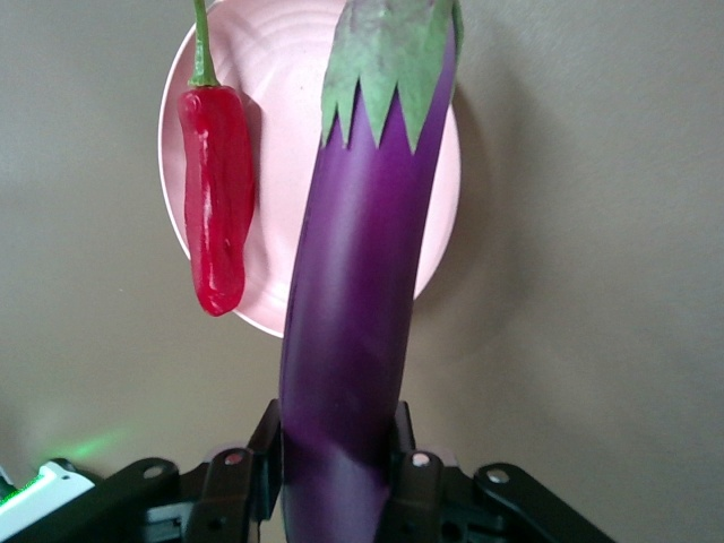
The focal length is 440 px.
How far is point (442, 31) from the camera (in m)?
0.107
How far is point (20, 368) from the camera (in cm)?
49.9
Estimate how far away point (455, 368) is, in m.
0.253
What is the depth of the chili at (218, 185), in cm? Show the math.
Physical size ≈ 14.5 cm
Edges: (211, 59), (226, 312)
Apparent size = √((226 - 211)² + (312 - 59)²) = 253 px
Depth = focal length · physical size / apparent size = 440 · 14.5 / 253 = 25.2 cm
